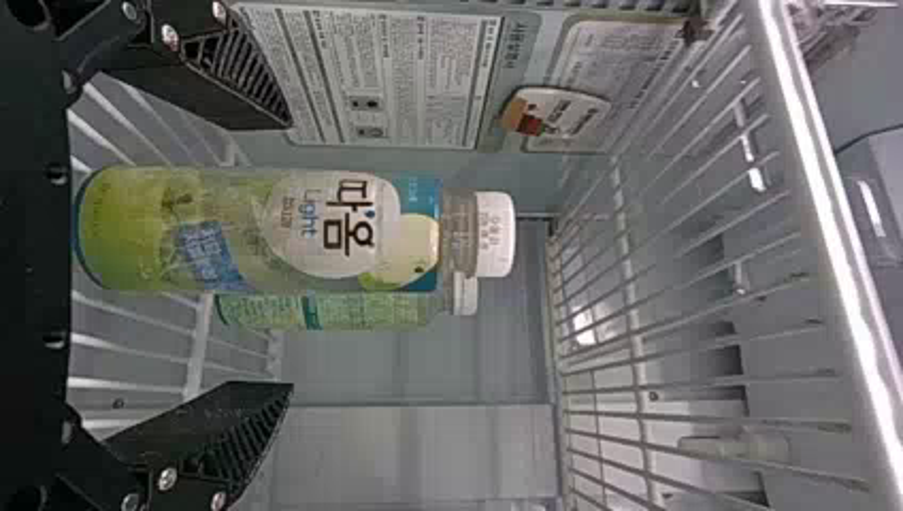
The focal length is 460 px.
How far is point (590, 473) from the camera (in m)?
0.380
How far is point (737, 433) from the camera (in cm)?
43.1
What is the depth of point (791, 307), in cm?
41.4
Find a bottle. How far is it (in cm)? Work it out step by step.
Location: (326, 311)
Edges: (221, 320), (478, 297)
Size in the image = √((478 − 221)² + (320 − 297)²) = 258 px
Actual size ≈ 17.6 cm
Depth = focal length × actual size / size in the image = 460 × 17.6 / 258 = 31.4 cm
